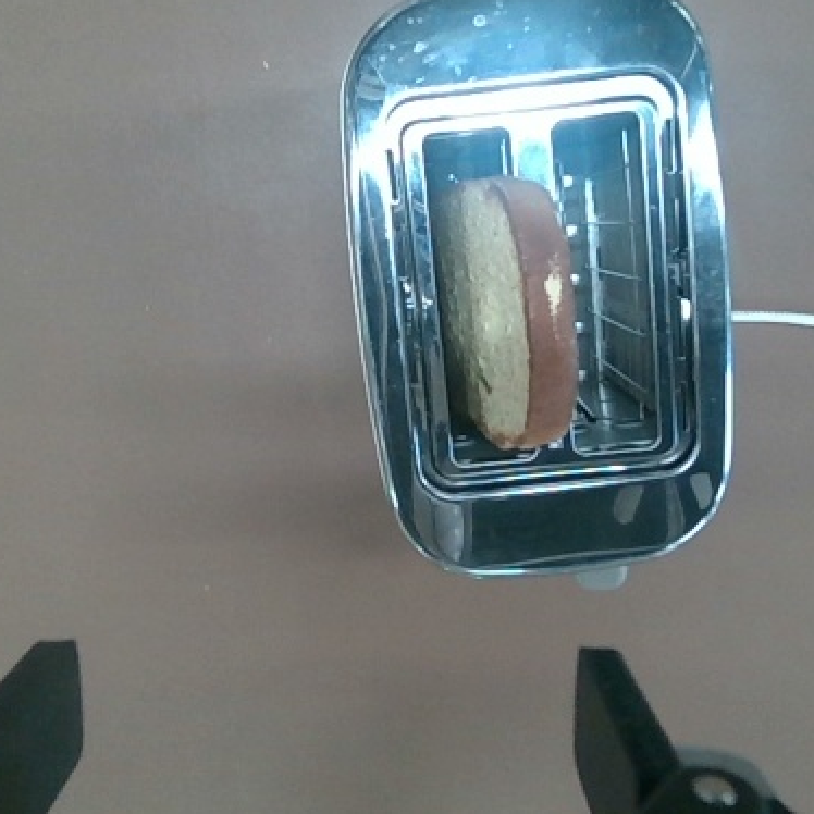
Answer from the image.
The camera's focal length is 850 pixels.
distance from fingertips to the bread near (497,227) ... 0.188 m
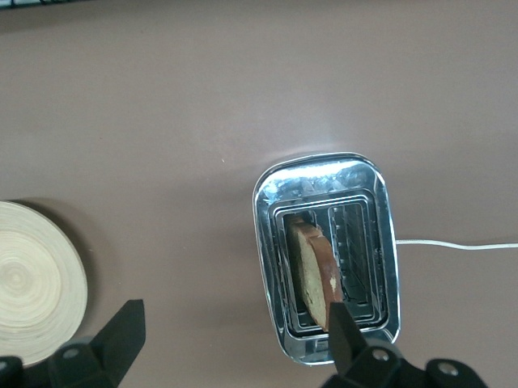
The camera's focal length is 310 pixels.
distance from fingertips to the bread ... 0.168 m
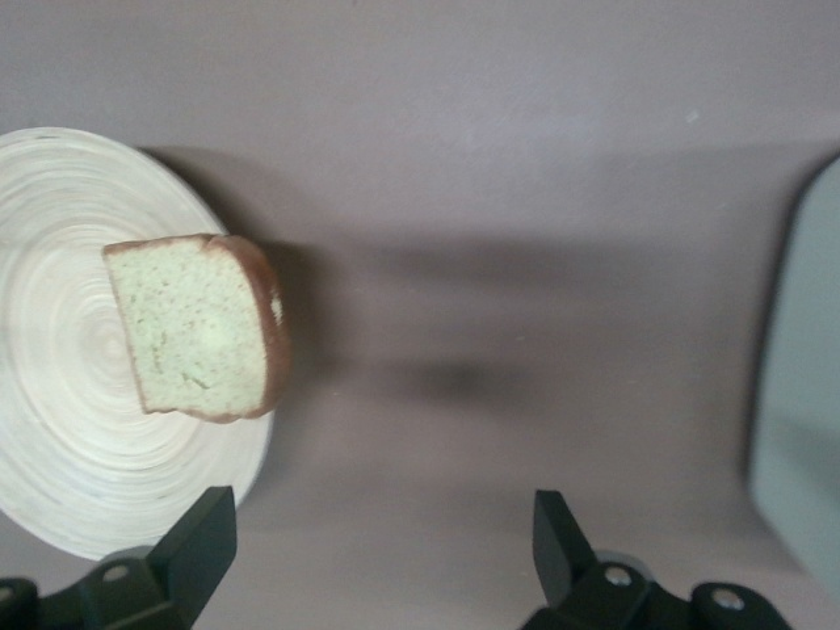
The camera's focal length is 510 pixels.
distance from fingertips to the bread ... 0.190 m
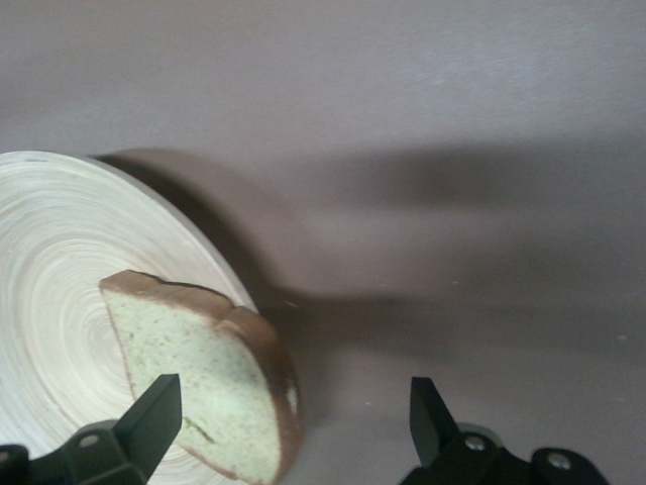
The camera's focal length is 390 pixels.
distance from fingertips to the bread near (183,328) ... 0.085 m
